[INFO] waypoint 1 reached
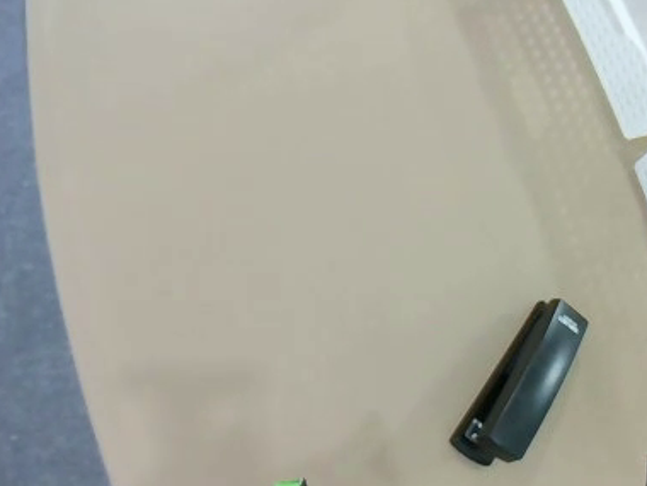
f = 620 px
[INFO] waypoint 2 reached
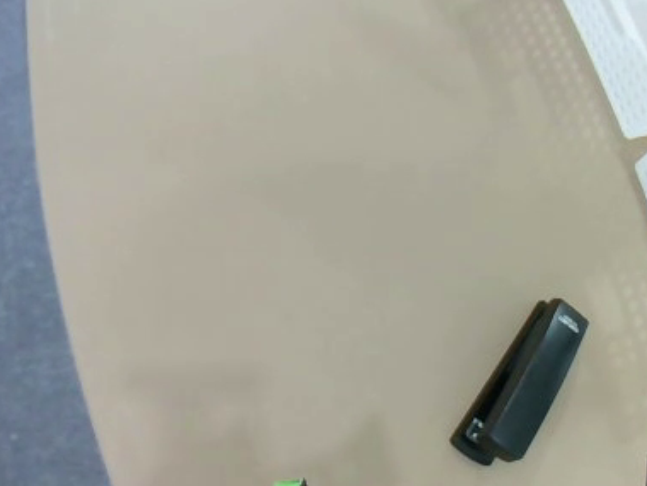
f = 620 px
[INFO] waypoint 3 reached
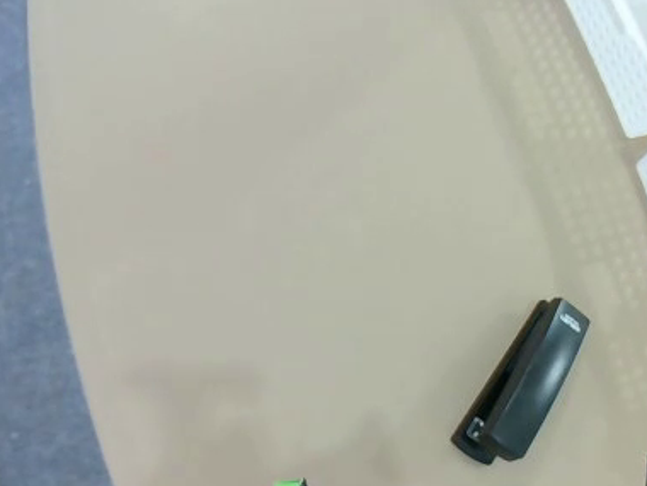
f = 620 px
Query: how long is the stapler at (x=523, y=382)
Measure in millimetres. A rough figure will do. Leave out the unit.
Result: 120
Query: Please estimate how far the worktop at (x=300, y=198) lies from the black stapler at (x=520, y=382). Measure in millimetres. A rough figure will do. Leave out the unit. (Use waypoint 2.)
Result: 187
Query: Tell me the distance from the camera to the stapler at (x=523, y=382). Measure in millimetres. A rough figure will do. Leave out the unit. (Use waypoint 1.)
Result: 378
